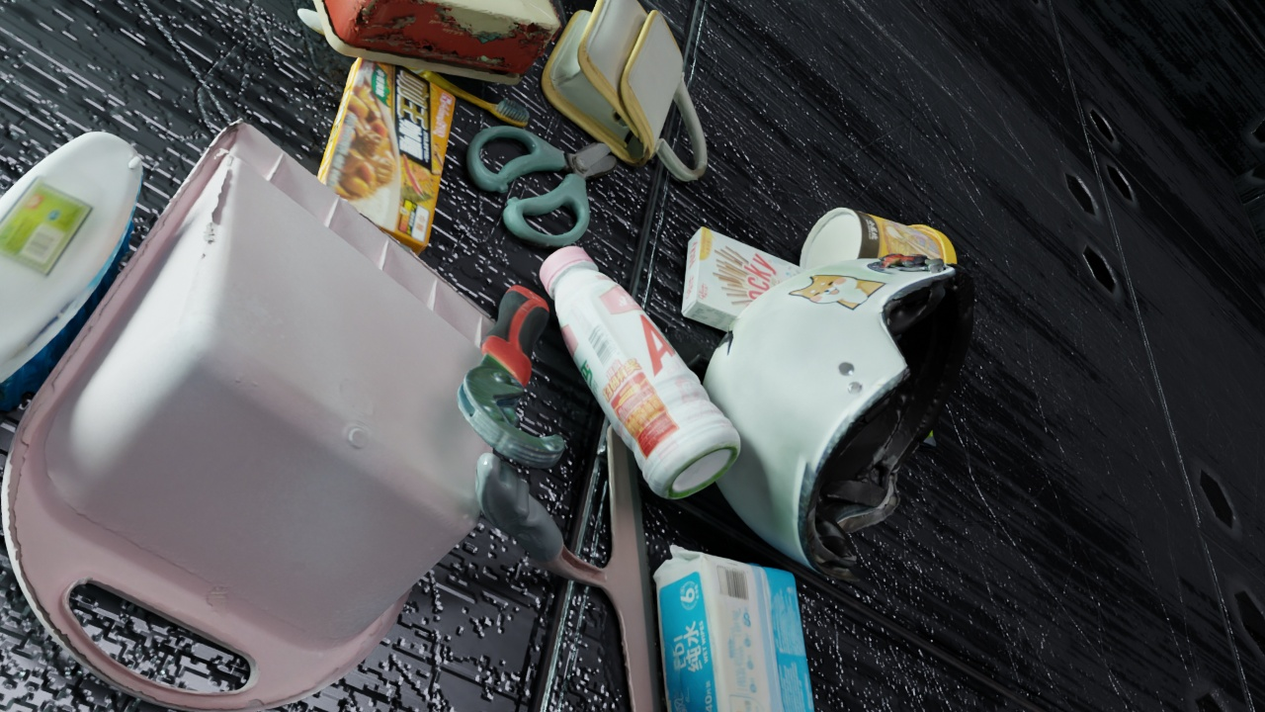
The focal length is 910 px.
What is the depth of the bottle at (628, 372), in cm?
62.9
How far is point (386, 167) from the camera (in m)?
0.615
